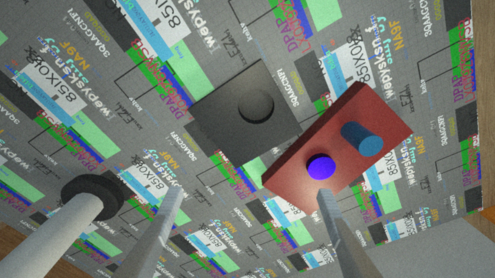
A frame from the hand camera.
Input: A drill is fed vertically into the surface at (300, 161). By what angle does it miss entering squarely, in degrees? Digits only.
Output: 0
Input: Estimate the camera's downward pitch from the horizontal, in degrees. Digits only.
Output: 64
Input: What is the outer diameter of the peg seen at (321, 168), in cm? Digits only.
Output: 4
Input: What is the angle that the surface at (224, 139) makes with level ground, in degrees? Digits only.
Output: 0
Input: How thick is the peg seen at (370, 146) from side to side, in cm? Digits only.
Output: 3
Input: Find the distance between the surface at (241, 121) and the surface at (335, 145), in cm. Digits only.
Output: 14
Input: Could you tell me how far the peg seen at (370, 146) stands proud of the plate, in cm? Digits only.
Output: 5
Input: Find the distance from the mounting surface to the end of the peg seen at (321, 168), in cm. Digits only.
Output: 1
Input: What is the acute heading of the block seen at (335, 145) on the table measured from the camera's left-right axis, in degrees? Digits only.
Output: 52
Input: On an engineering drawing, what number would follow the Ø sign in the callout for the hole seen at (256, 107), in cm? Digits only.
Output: 5
